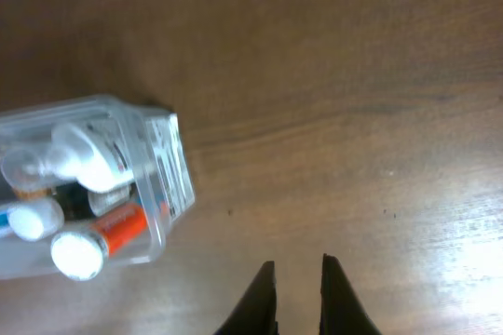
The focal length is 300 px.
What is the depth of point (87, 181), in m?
0.229
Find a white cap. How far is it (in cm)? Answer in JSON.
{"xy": [35, 217], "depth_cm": 22.7}
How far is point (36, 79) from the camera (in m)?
0.328
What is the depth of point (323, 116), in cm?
29.9
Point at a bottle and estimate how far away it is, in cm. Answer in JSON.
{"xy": [83, 246], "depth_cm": 19.5}
